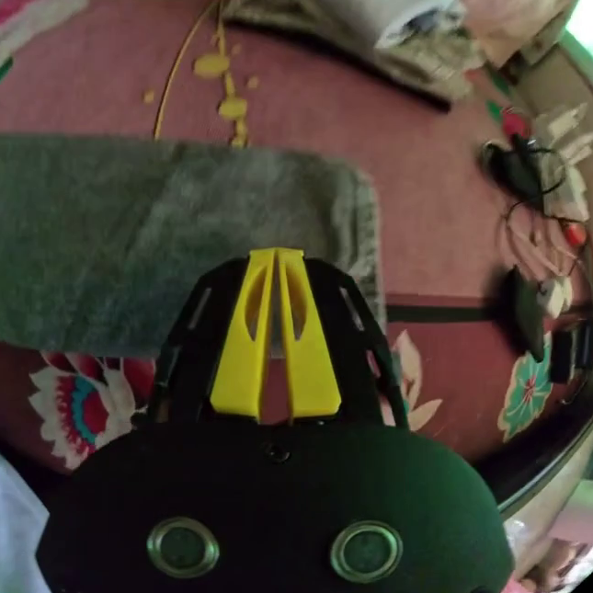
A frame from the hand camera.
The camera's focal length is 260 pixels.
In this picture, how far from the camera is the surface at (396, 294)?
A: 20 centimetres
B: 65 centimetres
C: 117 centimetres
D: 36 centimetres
D

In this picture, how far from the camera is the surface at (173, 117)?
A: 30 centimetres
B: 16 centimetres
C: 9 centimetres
A

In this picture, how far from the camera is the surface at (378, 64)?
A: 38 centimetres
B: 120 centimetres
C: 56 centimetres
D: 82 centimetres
A

